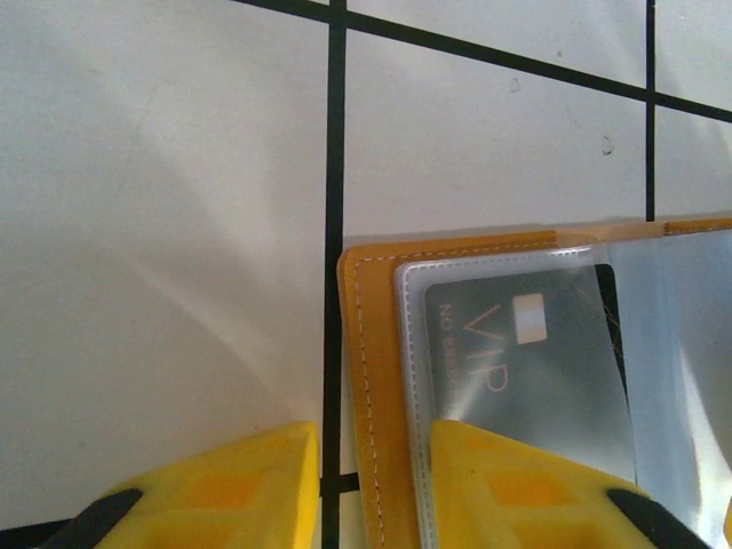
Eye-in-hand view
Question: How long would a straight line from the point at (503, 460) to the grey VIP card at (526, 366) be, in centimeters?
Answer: approx. 4.0 centimeters

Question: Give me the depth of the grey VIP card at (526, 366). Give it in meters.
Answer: approx. 0.108 meters

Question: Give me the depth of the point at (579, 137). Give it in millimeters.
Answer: approx. 123 millimeters

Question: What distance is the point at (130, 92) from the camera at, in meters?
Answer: approx. 0.081 meters

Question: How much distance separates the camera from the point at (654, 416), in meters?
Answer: approx. 0.126 meters

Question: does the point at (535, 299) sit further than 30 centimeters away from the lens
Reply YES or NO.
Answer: NO

